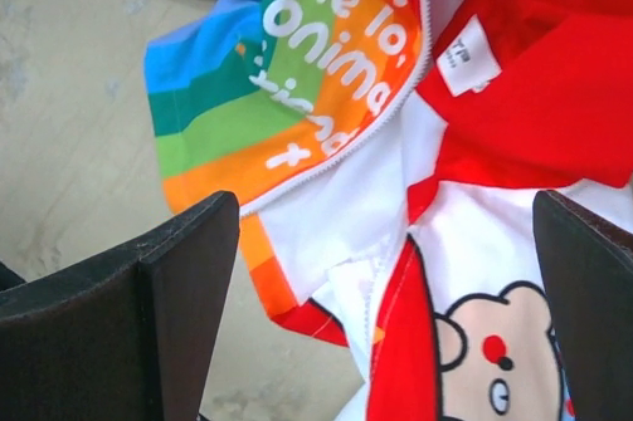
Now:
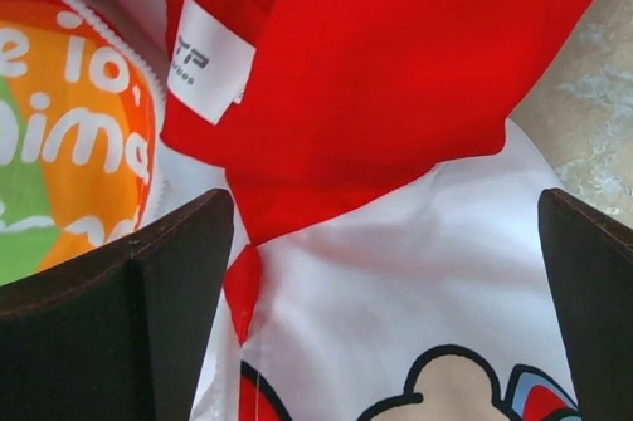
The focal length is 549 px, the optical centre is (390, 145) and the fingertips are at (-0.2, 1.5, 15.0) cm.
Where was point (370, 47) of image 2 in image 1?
[573, 94]
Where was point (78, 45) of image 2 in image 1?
[383, 16]
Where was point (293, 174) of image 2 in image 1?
[487, 146]
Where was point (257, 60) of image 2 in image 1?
[502, 73]
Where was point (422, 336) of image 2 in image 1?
[521, 271]
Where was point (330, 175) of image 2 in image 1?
[507, 158]
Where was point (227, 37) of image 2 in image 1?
[487, 51]
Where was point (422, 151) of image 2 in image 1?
[571, 168]
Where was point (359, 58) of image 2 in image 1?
[564, 97]
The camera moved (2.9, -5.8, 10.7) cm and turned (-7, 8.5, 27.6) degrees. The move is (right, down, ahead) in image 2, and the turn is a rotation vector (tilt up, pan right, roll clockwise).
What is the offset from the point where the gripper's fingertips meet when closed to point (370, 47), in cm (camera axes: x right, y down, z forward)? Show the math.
In image 1: (573, 94)
Lens distortion: small
Corrected for the turn = (573, 94) rotated by (7, -8.5, -27.6) degrees = (433, -30)
Disparity in y = -30 - 47 = -77 px
Pixels from centre = -30 - 145 = -175 px
Depth = (focal length * move down - pixels from centre * move ahead) / disparity = (549 * (-5.8) - (-175) * 10.7) / (-77) = (-3184.2 - (-1872.5)) / (-77) = -1311.7 / (-77) = 17.0 cm
Right of the camera = (x - centre x) * depth / focal length = (370 - 390) * 17.0 / 549 = -0.6 cm
Down from the camera = (y - centre y) * depth / focal length = (47 - 145) * 17.0 / 549 = -3.0 cm
Offset = (right, down, depth) - fingertips = (-0.6, -3.0, 17.0) - (-0.2, 1.5, 15.0) = (-0.4, -4.5, 2.0) cm
Would the fingertips close on that exact spot? no
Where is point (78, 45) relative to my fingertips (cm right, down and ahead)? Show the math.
In image 1: (383, 16)
Lens distortion: small
Corrected for the turn = (383, 16) rotated by (7, -8.5, -27.6) degrees = (223, -19)
Disparity in x = 223 - 78 = 145 px
Pixels from centre = 223 - 390 = -167 px
Depth = (focal length * move right - pixels from centre * move ahead) / disparity = (549 * 2.9 - (-167) * 10.7) / 145 = (1592.1 - (-1786.9)) / 145 = 3379 / 145 = 23.3 cm
Right of the camera: about -13.4 cm
Down from the camera: about -4.3 cm
Offset = (right, down, depth) - fingertips = (-13.4, -4.3, 23.3) - (-0.2, 1.5, 15.0) = (-13.2, -5.8, 8.3) cm
Would the fingertips close on that exact spot? no
